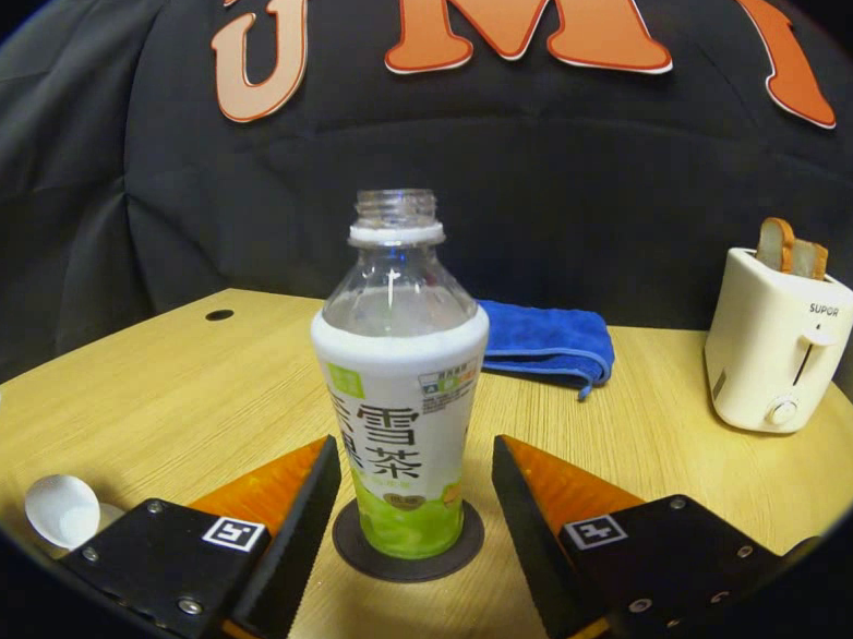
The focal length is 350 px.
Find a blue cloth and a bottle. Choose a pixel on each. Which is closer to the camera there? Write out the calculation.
Blue cloth: pixel (552, 342), depth ~ 31.7 cm
Bottle: pixel (401, 321), depth ~ 8.3 cm
Compare the depths: 8.3 < 31.7
Answer: bottle
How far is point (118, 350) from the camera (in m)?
0.397
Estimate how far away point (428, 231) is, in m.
0.089
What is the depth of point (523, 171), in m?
0.342
